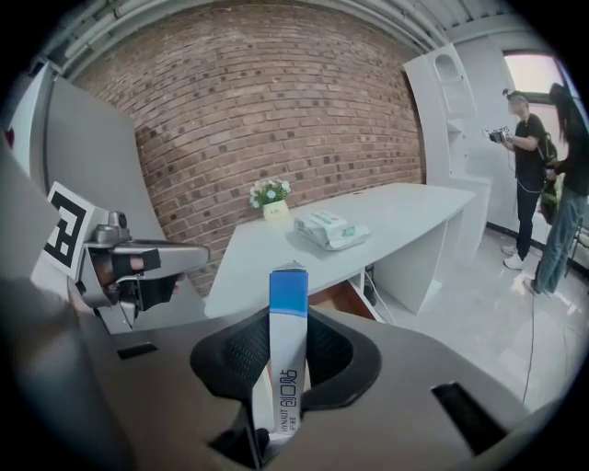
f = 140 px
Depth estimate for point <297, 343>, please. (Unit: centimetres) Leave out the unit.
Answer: 8.2
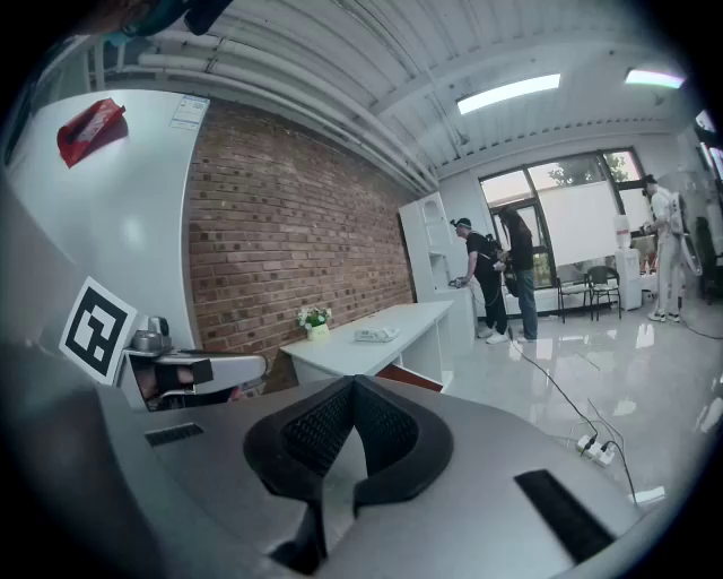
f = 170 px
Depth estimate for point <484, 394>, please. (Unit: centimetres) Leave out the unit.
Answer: 104.5
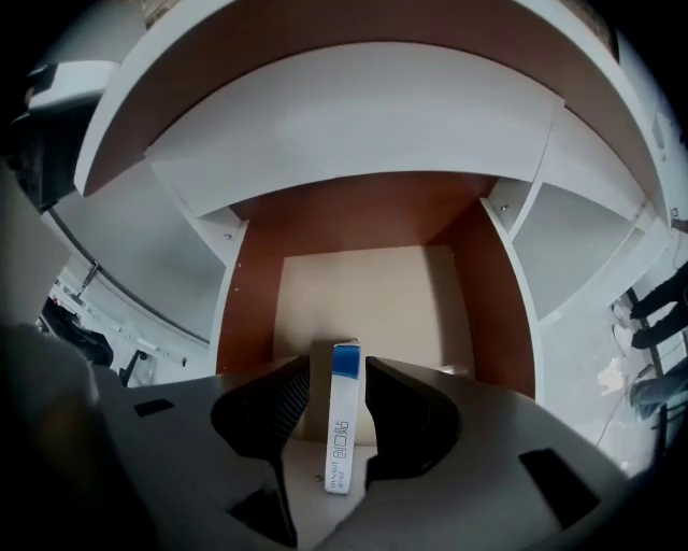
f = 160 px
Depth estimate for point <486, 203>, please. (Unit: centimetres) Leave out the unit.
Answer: 13.1
